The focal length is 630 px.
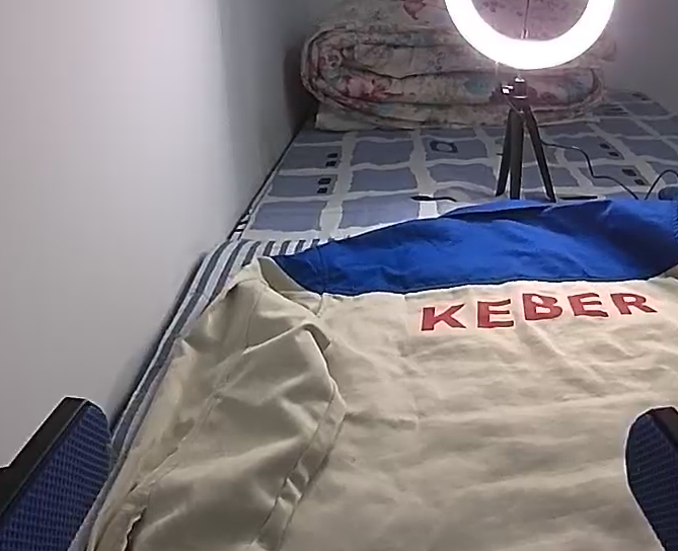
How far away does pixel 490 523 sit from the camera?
0.41 m

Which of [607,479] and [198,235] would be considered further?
[198,235]

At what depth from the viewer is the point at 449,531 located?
1.340 feet

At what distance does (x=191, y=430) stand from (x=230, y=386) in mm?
56

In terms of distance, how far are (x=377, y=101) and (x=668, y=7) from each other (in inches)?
40.41

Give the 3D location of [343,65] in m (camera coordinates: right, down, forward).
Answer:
(0.008, -0.473, 1.357)

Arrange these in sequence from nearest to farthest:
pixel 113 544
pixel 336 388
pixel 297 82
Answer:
pixel 113 544, pixel 336 388, pixel 297 82

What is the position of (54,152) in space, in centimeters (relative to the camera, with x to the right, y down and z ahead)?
(-25.2, -10.5, 50.5)

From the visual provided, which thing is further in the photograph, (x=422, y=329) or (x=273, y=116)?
(x=273, y=116)

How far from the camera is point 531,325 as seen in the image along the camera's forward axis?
62.0 cm

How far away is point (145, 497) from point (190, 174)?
0.50m

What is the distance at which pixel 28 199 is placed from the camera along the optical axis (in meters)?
0.47

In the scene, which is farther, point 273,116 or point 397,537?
point 273,116

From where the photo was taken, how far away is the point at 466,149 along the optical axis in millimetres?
1232

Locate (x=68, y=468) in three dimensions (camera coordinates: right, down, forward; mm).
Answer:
(-46, 33, 96)

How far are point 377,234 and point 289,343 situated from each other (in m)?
0.28

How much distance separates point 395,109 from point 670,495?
4.416 feet

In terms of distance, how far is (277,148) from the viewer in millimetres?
1309

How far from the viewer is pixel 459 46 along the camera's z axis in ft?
4.26

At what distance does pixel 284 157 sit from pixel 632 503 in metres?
1.02

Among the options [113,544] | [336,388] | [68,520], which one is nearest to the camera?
[68,520]

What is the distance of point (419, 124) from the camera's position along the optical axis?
1.38 meters

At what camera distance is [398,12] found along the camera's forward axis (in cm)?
130.5
